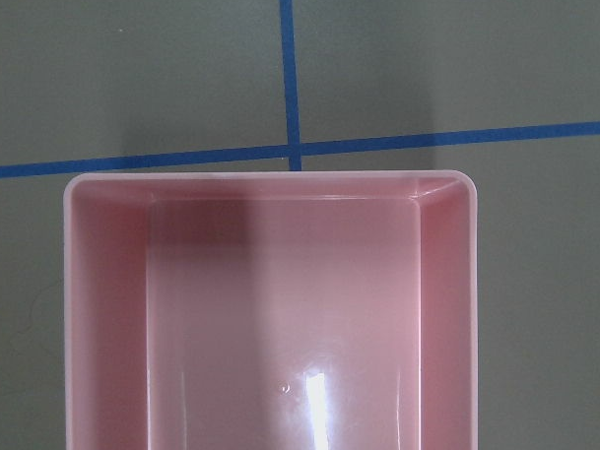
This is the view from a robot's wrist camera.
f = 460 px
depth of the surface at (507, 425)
It's 36.1 centimetres away.
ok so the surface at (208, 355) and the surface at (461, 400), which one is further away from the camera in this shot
That's the surface at (208, 355).
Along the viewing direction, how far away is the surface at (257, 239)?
It's about 36.6 centimetres away.
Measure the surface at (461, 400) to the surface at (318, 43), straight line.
Roughly 28.0 centimetres in a straight line.
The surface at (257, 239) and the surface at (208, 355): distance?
Approximately 10.3 centimetres.
